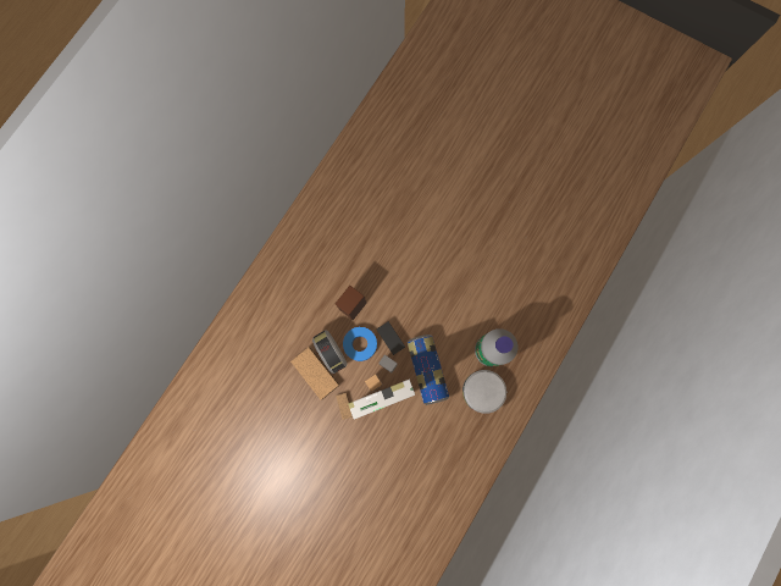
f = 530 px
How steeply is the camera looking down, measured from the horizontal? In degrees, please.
About 80°.
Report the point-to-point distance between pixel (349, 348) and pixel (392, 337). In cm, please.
About 9.1 centimetres.
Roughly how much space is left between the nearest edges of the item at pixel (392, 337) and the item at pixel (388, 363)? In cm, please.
About 1.1 centimetres.
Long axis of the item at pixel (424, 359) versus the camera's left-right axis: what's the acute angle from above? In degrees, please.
About 75°.
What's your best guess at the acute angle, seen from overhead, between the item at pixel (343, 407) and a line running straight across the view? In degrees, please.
About 73°.
